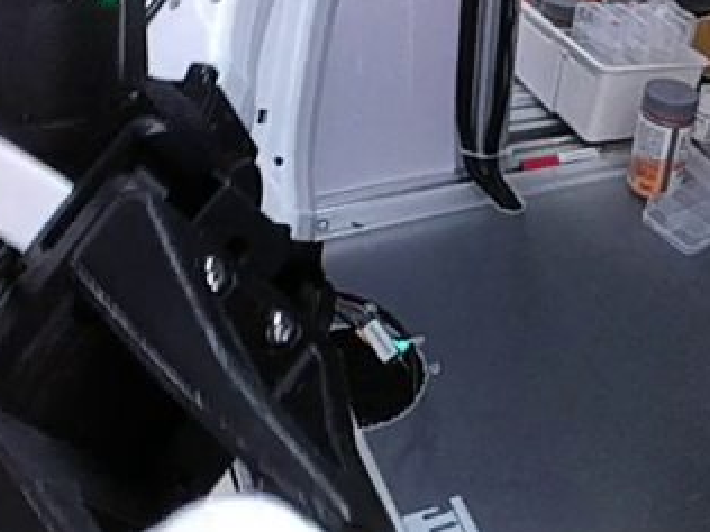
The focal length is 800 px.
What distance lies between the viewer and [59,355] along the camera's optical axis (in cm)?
15.4

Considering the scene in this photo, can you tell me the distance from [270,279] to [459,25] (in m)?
0.539

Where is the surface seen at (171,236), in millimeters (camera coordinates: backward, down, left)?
(-140, -5, 33)

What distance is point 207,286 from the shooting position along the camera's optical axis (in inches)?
5.44

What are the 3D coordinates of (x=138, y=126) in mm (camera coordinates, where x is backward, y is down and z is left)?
(-169, -30, 48)

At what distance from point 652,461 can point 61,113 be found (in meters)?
0.430

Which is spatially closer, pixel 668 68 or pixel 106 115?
pixel 106 115

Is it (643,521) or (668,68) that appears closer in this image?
(643,521)

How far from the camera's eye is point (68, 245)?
0.491 ft

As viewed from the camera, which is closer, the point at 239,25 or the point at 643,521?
the point at 239,25

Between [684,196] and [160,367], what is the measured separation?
2.225ft

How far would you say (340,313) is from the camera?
600mm

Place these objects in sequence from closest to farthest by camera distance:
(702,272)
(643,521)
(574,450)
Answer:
(643,521)
(574,450)
(702,272)

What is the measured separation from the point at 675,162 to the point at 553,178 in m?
0.118

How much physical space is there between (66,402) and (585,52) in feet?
2.276

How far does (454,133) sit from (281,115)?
0.330 metres

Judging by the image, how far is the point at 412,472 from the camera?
1.625ft

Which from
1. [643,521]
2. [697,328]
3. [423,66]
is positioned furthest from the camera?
[423,66]

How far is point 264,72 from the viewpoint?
42.4 centimetres

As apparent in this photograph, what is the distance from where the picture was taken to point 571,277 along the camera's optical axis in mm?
636

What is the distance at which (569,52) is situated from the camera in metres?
0.766

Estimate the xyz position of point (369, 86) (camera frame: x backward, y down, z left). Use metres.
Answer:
(-0.672, -0.154, -0.011)

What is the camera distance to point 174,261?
0.445ft
